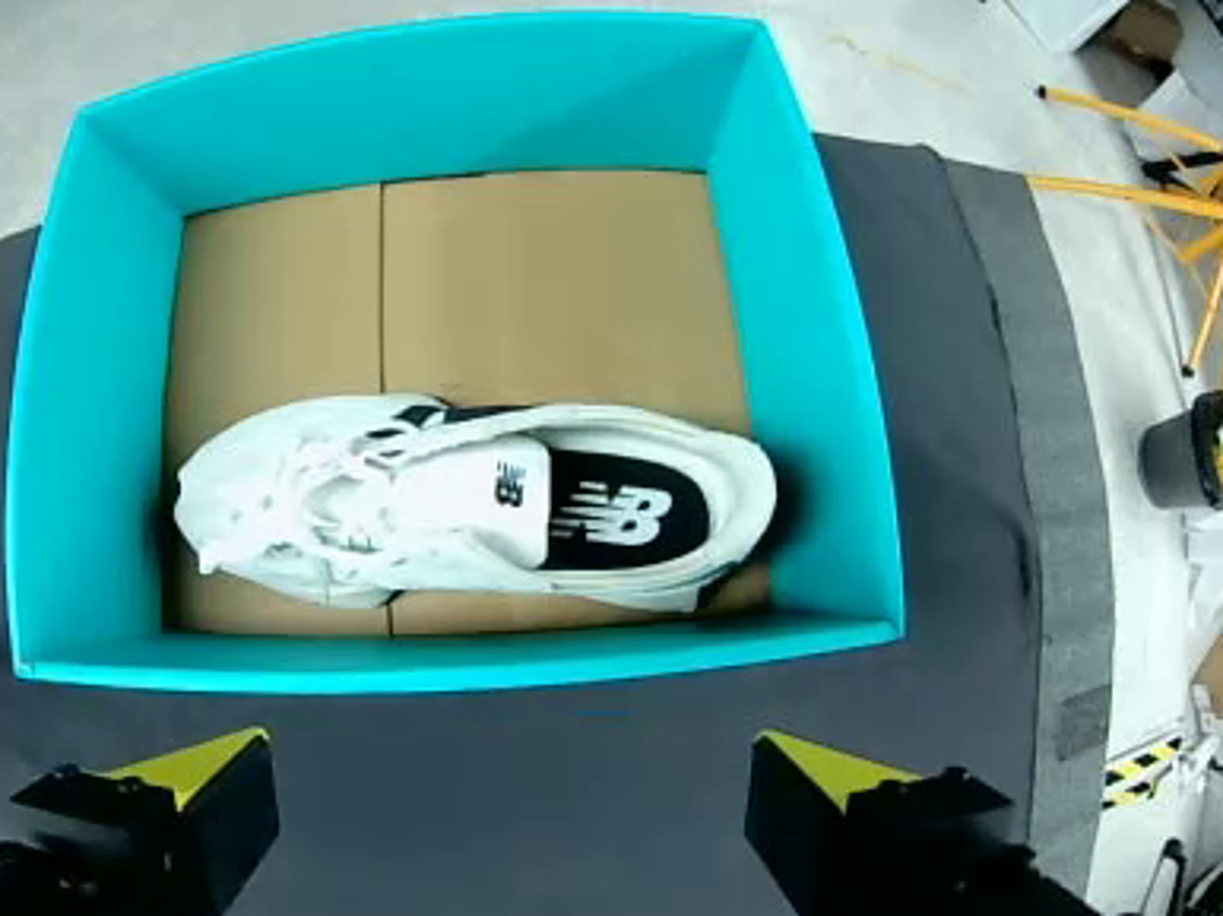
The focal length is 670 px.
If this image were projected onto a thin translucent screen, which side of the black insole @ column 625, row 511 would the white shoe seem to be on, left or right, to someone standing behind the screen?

right

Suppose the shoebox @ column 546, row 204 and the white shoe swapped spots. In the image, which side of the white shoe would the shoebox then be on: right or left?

left

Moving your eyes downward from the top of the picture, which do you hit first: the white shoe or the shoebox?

the shoebox

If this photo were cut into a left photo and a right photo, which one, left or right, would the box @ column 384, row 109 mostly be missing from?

right

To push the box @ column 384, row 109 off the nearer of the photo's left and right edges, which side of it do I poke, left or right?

right

